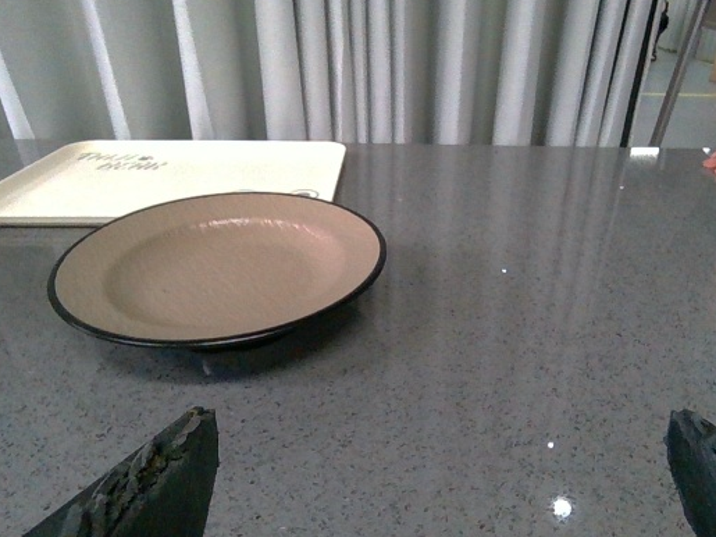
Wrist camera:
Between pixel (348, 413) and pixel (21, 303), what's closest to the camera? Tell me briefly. Pretty sure it's pixel (348, 413).
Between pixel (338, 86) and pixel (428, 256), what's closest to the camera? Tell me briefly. Pretty sure it's pixel (428, 256).
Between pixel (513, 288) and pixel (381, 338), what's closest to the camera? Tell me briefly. Pretty sure it's pixel (381, 338).
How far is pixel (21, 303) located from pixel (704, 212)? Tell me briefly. 64.8 centimetres
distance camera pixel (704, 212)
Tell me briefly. 57.3 centimetres, roughly.
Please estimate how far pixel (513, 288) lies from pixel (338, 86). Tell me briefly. They're about 44.7 centimetres apart.
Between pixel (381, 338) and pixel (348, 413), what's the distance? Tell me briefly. It comes to 7.9 centimetres.
